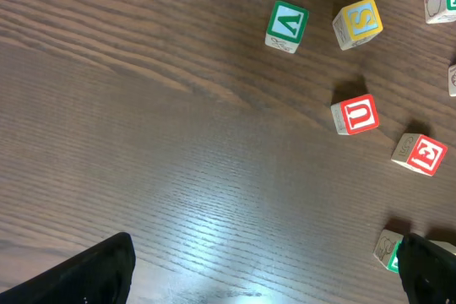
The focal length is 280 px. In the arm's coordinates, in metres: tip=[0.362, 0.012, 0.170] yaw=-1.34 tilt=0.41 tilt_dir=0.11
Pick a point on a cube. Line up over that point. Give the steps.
Cube: at (356, 21)
Going straight down, the gripper lands at: (253, 176)
Error right in the picture ~ 0.086 m
Error up in the picture ~ 0.140 m
Picture right, in the arm's axes = (cos(yaw), sin(yaw)) = (cos(-1.34), sin(-1.34)) = (0.229, -0.973)
Picture up, in the arm's axes = (-sin(yaw), cos(yaw)) = (0.973, 0.229)
Move = error right * picture right + error up * picture up = 0.086 * (0.229, -0.973) + 0.140 * (0.973, 0.229) = (0.156, -0.052) m
Goal = tip + move = (0.362, 0.012) + (0.156, -0.052) = (0.518, -0.040) m
Distance to move = sqrt(0.156**2 + (-0.052)**2) = 0.164 m
Already lined up (within 0.02 m)? 0.164 >= 0.02, so no
